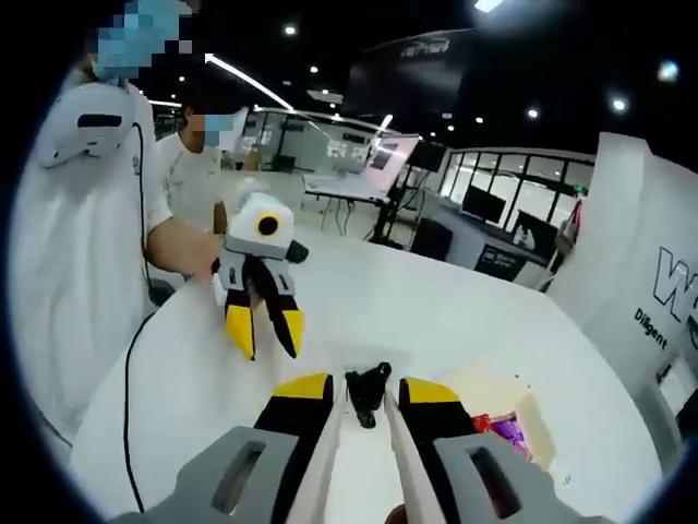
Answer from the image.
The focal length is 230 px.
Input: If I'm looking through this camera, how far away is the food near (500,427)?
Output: 20.2 cm
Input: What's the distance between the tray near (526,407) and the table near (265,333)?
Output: 38.7 cm
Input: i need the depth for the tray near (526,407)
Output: 22.9 cm
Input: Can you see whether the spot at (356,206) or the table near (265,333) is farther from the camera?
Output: The spot at (356,206)
